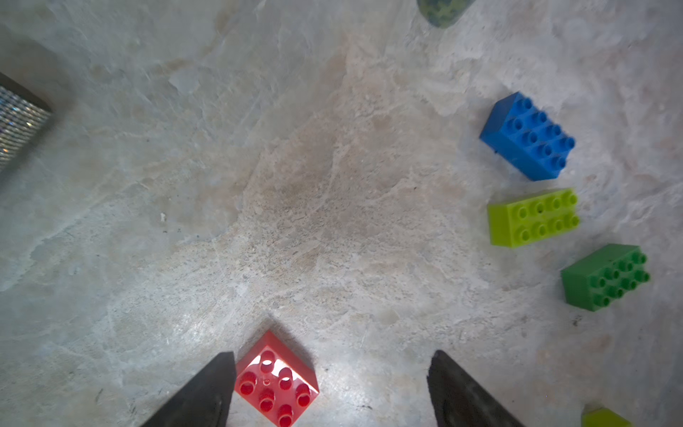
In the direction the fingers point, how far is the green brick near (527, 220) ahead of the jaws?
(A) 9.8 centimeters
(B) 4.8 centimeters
(A) 9.8 centimeters
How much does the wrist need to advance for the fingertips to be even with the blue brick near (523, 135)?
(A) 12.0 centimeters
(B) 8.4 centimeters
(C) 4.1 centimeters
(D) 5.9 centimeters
(A) 12.0 centimeters
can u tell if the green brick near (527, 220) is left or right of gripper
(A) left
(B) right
(B) right
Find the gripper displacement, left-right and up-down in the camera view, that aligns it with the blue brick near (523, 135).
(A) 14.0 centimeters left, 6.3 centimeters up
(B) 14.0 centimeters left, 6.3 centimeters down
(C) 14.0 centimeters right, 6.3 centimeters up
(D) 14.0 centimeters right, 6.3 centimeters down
(C) 14.0 centimeters right, 6.3 centimeters up
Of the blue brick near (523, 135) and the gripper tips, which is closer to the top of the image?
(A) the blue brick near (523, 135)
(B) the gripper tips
(A) the blue brick near (523, 135)
